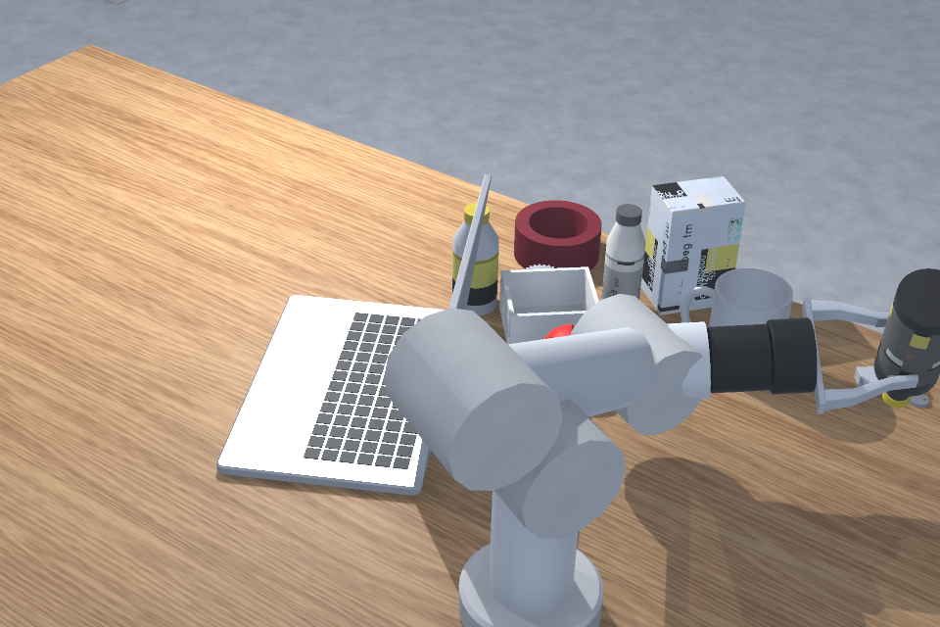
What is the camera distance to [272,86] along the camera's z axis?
371.6 cm

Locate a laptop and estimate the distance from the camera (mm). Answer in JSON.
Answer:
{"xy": [337, 394], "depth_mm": 1511}

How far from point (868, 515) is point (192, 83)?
1.271 m

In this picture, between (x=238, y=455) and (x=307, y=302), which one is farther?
(x=307, y=302)

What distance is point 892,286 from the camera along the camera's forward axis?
9.788 ft

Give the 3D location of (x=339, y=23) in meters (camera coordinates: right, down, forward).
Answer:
(-0.389, -0.863, 4.065)

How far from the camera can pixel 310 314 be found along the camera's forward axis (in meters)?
1.633

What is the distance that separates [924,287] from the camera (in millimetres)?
1293

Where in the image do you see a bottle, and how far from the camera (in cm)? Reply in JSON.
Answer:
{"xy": [625, 254], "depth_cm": 160.4}

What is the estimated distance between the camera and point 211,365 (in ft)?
5.149

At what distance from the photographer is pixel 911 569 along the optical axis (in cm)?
132.9

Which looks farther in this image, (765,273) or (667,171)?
(667,171)

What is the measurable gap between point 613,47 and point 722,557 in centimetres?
281.5

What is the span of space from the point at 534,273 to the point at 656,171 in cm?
179.9

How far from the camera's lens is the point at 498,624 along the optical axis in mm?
1217

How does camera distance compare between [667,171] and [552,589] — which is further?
[667,171]

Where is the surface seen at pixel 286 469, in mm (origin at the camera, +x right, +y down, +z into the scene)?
(-190, 161, 1411)

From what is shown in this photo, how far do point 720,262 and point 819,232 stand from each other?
63.10 inches

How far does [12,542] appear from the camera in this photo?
1337mm
